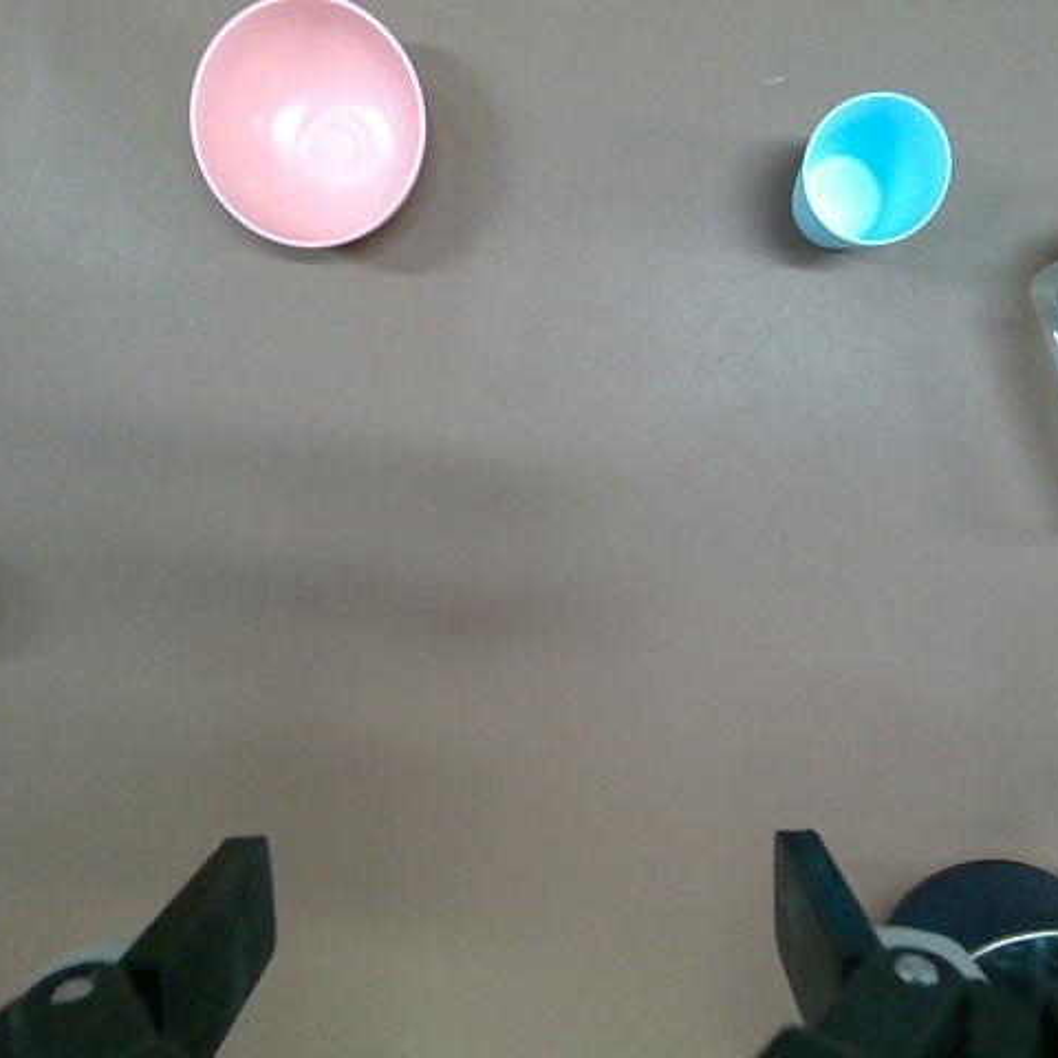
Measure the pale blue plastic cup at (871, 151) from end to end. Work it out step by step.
True span ≈ 8.7 cm
Endpoints: (871, 93), (871, 245)
Span in pixels = 245 − 93 = 152 px
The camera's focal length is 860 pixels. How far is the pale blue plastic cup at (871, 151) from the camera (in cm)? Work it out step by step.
Depth = focal length × true span ÷ span in pixels = 860 × 8.7 ÷ 152 = 49.2 cm
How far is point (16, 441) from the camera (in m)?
0.57
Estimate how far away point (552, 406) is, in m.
0.55
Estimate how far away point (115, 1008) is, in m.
0.10
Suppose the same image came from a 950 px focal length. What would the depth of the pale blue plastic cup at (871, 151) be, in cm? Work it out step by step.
Depth = focal length × true span ÷ span in pixels = 950 × 8.7 ÷ 152 = 54.4 cm
